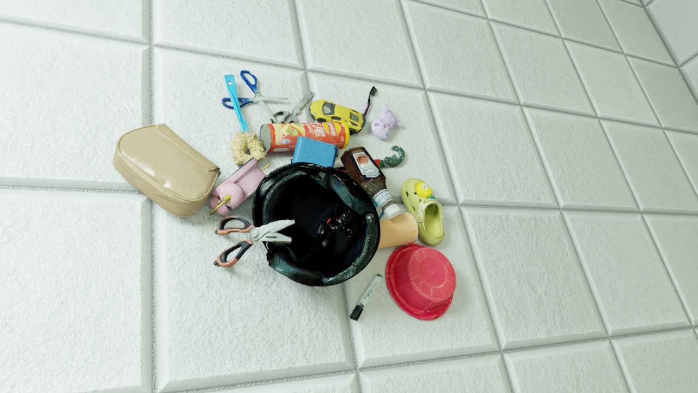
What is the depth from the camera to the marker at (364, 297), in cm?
113.1
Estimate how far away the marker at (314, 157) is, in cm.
124.5
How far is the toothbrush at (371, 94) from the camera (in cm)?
140.4
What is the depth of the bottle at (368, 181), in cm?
119.8
